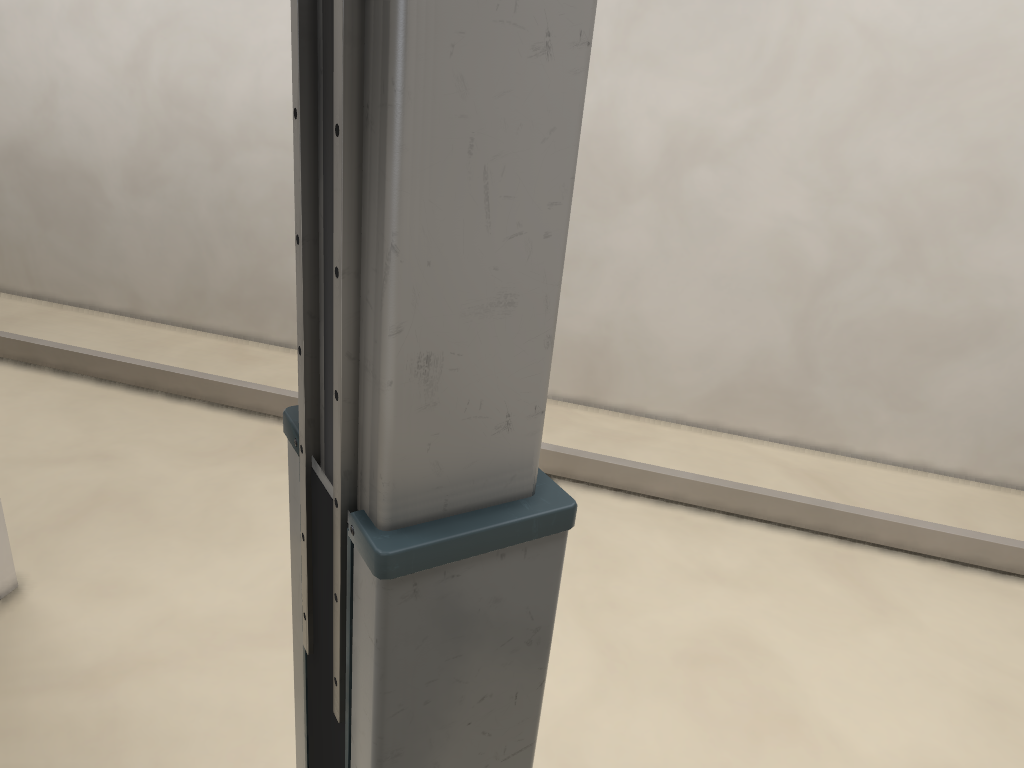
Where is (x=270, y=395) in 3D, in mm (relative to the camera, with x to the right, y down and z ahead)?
(-761, 36, 2375)

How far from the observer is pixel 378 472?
348 millimetres

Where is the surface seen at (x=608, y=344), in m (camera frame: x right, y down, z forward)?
(0.335, -0.137, 2.617)

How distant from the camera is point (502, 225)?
0.32 metres

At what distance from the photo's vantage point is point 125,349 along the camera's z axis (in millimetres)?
2783

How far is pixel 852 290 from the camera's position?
2355 mm

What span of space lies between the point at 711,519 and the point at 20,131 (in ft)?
9.49

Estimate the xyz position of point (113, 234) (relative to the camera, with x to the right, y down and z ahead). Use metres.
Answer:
(-1.561, -0.586, 2.953)

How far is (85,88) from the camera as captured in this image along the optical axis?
2.75 m

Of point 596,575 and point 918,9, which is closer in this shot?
point 596,575

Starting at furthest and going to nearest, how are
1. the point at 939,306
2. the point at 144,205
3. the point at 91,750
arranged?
the point at 144,205 > the point at 939,306 > the point at 91,750

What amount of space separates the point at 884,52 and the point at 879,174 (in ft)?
1.09

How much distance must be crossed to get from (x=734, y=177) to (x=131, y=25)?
2.12 metres

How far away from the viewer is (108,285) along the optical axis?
10.002 ft

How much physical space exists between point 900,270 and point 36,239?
3.21 m

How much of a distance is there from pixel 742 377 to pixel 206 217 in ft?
6.67

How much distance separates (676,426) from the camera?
8.665ft

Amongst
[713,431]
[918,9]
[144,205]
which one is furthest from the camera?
[144,205]

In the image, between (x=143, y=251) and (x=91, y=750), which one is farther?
(x=143, y=251)

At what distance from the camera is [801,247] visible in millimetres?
2345

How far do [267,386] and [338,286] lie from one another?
2.19m

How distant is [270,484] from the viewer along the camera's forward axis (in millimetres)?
2053
